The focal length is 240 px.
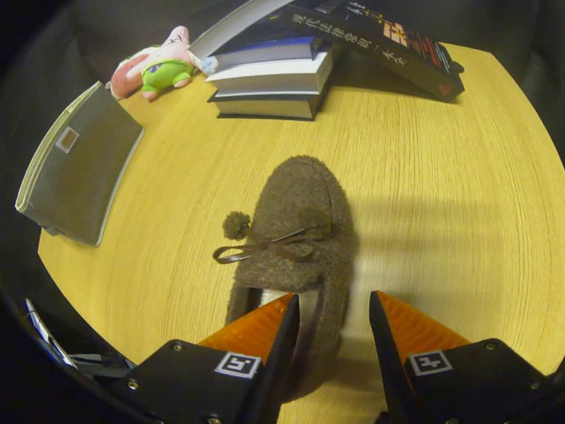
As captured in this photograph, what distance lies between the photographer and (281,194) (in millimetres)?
197

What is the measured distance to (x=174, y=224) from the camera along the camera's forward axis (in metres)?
0.285

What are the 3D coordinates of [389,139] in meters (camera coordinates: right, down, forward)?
(0.117, -0.094, 0.243)

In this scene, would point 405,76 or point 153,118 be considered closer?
point 405,76

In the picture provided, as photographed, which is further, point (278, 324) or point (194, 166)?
point (194, 166)

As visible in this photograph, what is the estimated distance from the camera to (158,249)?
0.278 m

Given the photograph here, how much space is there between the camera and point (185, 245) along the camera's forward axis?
0.265 metres

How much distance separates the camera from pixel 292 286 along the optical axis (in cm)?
15.9

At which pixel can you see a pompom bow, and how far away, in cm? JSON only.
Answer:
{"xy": [295, 235], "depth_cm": 17.5}

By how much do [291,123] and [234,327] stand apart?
0.905 feet

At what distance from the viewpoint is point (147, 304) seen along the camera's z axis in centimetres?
25.0

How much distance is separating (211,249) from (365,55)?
314 millimetres

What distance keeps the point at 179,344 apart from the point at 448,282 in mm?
200

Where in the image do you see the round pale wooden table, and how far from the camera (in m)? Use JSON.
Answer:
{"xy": [460, 206], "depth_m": 0.186}

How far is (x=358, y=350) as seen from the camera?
165 mm

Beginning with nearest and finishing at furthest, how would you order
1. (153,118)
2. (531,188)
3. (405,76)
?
1. (531,188)
2. (405,76)
3. (153,118)

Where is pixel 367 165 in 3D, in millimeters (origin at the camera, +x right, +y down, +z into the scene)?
(87, -55, 236)

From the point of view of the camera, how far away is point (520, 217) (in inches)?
6.11

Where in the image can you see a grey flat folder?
(78,164)

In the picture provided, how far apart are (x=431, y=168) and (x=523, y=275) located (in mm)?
162

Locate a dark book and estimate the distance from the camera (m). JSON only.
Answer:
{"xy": [386, 46], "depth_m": 0.202}
